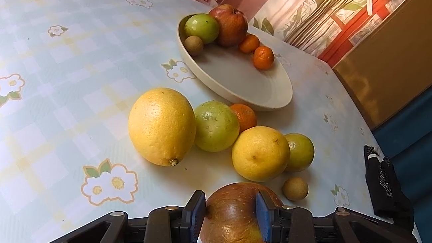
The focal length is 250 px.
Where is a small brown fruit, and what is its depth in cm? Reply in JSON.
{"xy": [296, 188], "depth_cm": 26.2}
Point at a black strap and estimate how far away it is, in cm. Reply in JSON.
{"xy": [384, 182], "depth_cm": 41.0}
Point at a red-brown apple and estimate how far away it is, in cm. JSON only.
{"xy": [234, 229], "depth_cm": 14.2}
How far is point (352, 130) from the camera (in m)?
0.515
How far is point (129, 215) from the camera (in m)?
0.171
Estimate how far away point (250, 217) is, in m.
0.145
